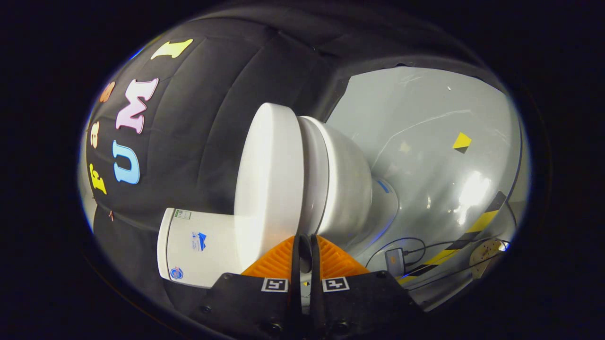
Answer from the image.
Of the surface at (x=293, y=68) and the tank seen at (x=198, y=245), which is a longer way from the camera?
the surface at (x=293, y=68)
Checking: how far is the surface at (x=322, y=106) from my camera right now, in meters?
roughly 0.748 m
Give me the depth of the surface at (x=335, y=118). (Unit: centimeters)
roughly 67.6 cm
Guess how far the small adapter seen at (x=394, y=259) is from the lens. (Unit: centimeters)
roughly 29.0 cm
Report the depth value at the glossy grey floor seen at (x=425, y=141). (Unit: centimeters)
roughly 32.1 cm
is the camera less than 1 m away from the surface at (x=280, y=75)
yep
